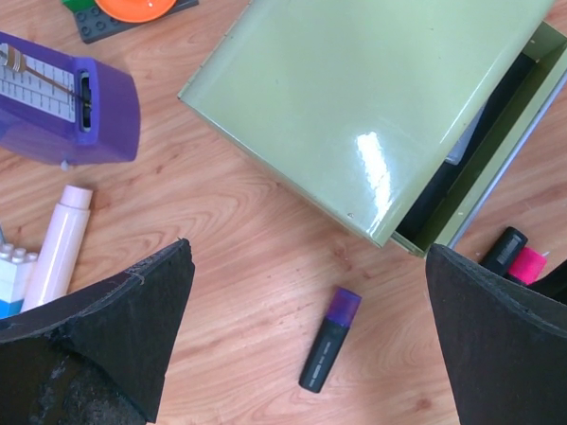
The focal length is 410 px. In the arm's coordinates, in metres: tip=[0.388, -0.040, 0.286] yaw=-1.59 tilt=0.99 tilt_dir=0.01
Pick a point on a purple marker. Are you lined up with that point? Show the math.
Purple marker: pixel (333, 328)
Going straight down, the gripper lands at: (317, 245)
Gap right in the image ≈ 0.017 m
Gap up in the image ≈ -0.081 m
Image right, in the arm's axes = (cos(yaw), sin(yaw)) = (cos(-1.59), sin(-1.59)) = (-0.019, -1.000)
Image up, in the arm's axes = (-sin(yaw), cos(yaw)) = (1.000, -0.019)
Move = gap right · image right + gap up · image up = 0.017 · (-0.019, -1.000) + (-0.081) · (1.000, -0.019) = (-0.081, -0.015) m
New position = tip + move = (0.388, -0.040) + (-0.081, -0.015) = (0.307, -0.055) m
Distance to move = √((-0.081)² + (-0.015)²) = 0.082 m
Lined up (within 0.02 m)? 0.082 ≥ 0.02, so no
